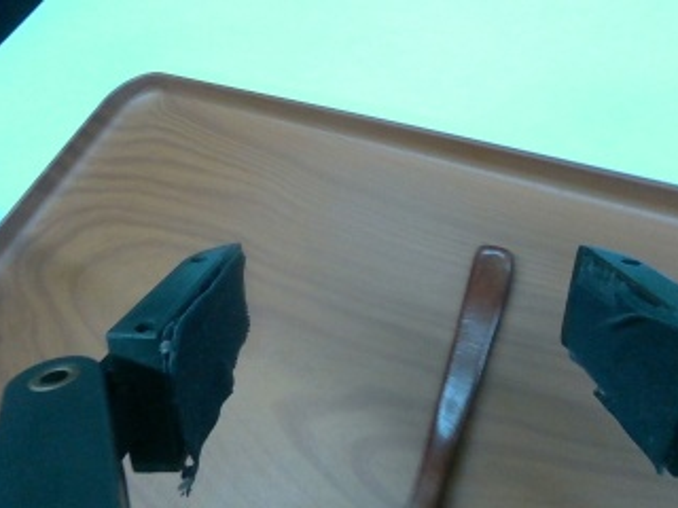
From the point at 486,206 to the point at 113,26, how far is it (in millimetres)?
351

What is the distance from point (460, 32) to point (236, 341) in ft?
0.78

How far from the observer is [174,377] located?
6.9 cm

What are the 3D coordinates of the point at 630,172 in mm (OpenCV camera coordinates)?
(125, -35, 190)

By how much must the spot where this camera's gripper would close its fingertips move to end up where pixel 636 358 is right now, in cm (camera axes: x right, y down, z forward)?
(3.7, 1.1, -3.6)

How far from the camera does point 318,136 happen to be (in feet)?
0.83

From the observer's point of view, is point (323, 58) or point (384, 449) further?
point (323, 58)

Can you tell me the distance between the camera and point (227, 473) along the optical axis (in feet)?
0.61

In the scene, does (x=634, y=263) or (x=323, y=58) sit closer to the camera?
(x=634, y=263)

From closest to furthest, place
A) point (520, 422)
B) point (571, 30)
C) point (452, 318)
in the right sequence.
1. point (520, 422)
2. point (452, 318)
3. point (571, 30)

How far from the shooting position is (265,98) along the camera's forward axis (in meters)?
0.27

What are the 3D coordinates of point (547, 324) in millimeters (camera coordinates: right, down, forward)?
(80, 27, 172)

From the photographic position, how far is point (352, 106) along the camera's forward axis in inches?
10.19

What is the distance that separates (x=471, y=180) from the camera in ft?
0.69

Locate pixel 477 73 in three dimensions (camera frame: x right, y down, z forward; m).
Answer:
(0.074, -0.097, 0.242)

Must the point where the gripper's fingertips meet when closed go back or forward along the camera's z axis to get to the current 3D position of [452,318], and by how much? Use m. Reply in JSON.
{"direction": "forward", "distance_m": 0.073}

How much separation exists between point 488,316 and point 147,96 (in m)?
0.27

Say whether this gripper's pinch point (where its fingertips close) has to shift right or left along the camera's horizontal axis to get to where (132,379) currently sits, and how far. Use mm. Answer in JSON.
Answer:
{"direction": "left", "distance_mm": 44}

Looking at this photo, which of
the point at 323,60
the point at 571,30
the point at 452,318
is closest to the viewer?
the point at 452,318

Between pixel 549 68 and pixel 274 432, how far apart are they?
218 mm

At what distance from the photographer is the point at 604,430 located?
0.15m

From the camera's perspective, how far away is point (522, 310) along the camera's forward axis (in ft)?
0.58

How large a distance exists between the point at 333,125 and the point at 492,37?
0.10 m

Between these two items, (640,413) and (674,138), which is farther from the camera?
(674,138)

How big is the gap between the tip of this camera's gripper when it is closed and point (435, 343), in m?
0.08

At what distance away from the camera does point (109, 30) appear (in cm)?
38.2

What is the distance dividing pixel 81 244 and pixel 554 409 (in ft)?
0.85
